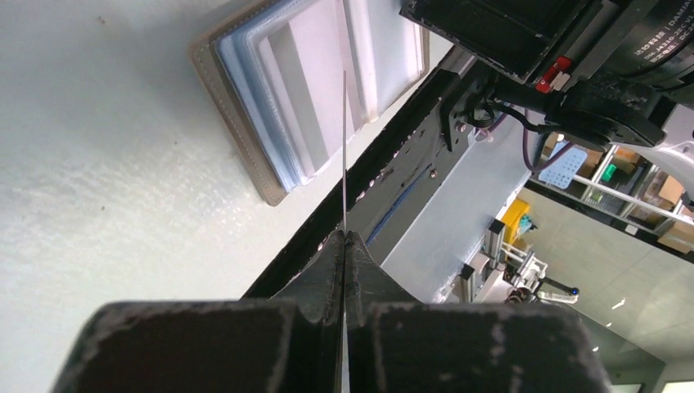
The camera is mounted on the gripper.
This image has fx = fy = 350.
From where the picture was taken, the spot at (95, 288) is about 15.5 cm away.
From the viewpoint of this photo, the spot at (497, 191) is 66.2 cm away.
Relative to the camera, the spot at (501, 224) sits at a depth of 75.3 cm.
